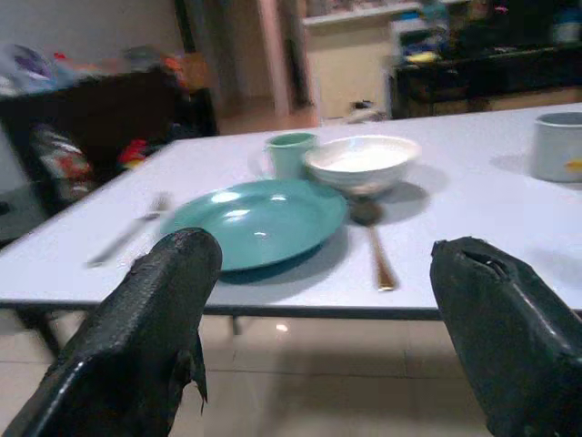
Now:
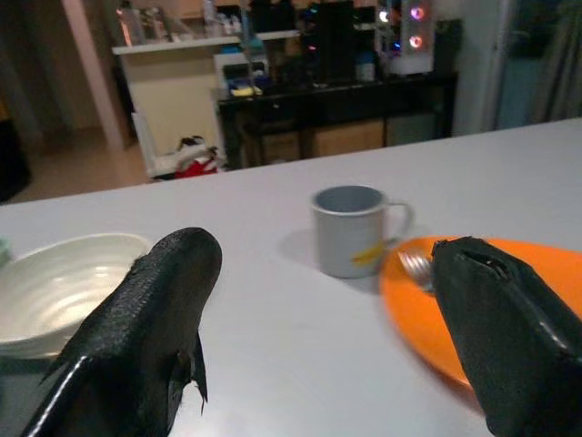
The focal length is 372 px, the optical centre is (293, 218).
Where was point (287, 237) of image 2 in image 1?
[502, 153]
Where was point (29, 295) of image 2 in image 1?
[338, 162]
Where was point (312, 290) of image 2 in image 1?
[533, 182]
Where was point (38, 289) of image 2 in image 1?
[342, 160]
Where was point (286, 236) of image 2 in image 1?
[501, 153]
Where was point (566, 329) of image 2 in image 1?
on the gripper
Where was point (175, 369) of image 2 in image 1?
on the gripper
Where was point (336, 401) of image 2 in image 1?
[565, 229]
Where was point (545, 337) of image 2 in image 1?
on the gripper
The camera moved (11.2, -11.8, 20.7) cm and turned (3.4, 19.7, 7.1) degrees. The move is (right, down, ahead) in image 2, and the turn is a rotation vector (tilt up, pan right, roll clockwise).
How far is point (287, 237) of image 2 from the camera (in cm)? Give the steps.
Same point in image 1: (502, 153)
Lens distortion: small
With the camera's turn undone = (502, 153) rotated by (-3.4, -19.7, -7.1) degrees = (348, 167)
Shift in y = 167 - 237 = -70 px
Pixels from centre = 167 - 218 = -51 px
Depth = (focal length · move down - pixels from centre · move ahead) / shift = (372 · (-11.8) - (-51) · 20.7) / (-70) = (-4389.6 - (-1055.7)) / (-70) = -3333.9 / (-70) = 47.6 cm
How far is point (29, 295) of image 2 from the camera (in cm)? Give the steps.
Same point in image 1: (338, 162)
Lens distortion: small
With the camera's turn undone = (338, 162) rotated by (-3.4, -19.7, -7.1) degrees = (203, 187)
Shift in x = 203 - 29 = 174 px
Pixels from centre = 203 - 293 = -90 px
Depth = (focal length · move right - pixels from centre · move ahead) / shift = (372 · 11.2 - (-90) · 20.7) / 174 = (4166.4 - (-1863)) / 174 = 6029.4 / 174 = 34.7 cm
